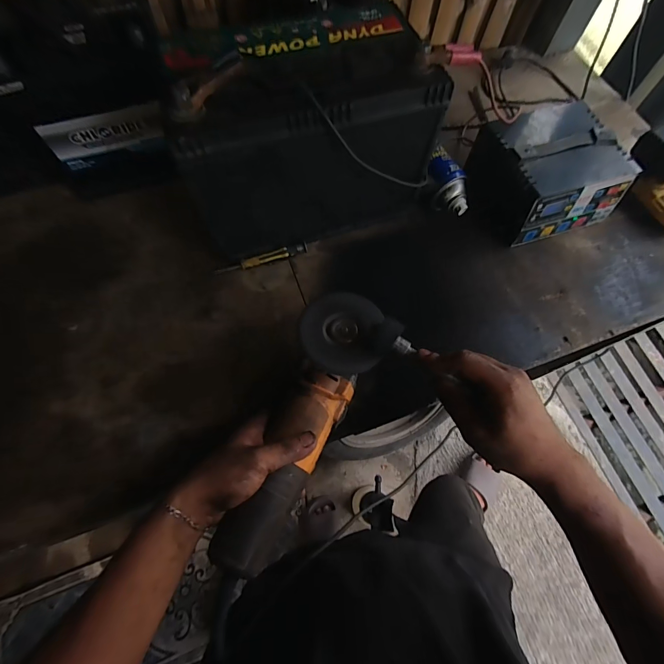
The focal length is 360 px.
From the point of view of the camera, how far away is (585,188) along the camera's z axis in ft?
1.581

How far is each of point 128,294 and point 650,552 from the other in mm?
612

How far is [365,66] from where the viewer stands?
0.380 m

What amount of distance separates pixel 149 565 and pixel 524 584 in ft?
4.229

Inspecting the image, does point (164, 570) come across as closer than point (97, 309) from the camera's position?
Yes

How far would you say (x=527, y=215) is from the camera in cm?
48.4

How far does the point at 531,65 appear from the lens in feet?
2.303

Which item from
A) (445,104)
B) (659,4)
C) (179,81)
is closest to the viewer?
(179,81)

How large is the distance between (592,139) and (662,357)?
3.985 ft

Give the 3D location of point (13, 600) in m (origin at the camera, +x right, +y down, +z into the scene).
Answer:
(-1.001, 0.844, 1.117)

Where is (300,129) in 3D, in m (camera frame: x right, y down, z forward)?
(-0.032, -0.206, 0.361)

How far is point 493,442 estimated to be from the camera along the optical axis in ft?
0.989

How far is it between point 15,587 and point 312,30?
179.1 cm

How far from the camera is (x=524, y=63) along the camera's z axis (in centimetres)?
70.3

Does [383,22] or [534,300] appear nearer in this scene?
[383,22]

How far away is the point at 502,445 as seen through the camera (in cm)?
29.8

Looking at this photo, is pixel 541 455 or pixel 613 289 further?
pixel 613 289

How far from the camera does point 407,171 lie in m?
0.473

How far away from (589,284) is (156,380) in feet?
2.008

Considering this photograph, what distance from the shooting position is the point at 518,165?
0.484m

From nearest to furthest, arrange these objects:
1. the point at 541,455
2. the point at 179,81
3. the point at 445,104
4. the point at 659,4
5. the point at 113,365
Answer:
the point at 541,455 < the point at 179,81 < the point at 445,104 < the point at 113,365 < the point at 659,4

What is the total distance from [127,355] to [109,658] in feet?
0.992

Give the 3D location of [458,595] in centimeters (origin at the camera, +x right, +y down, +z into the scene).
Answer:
(12.7, 26.5, 35.7)
